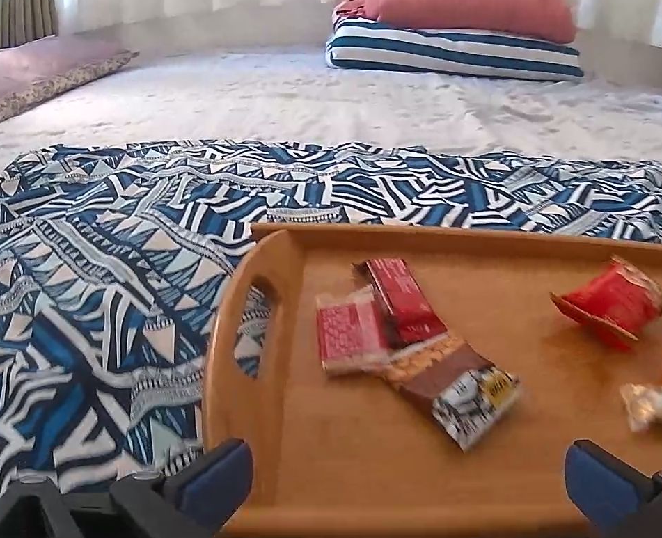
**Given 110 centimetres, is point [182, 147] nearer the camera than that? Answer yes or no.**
Yes

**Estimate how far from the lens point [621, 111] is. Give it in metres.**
0.966 metres

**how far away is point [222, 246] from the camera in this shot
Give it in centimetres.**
40.2 centimetres

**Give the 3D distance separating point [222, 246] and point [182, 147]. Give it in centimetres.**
31.2 centimetres

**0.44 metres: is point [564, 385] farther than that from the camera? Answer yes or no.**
No

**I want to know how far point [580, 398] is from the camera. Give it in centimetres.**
25.4 centimetres

